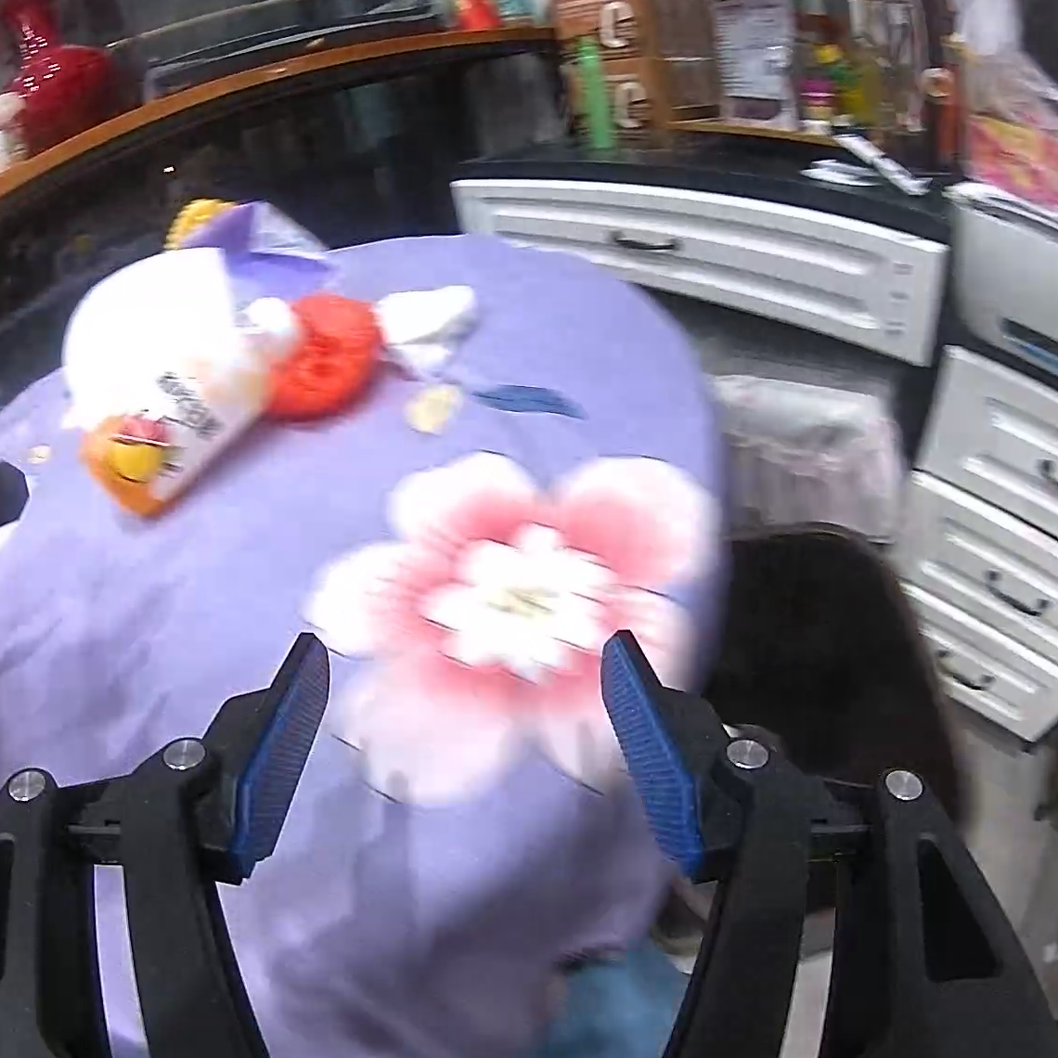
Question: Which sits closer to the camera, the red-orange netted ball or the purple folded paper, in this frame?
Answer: Going with the red-orange netted ball.

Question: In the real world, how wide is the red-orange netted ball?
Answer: roughly 53 millimeters

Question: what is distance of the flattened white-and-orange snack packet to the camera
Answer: About 267 millimeters.

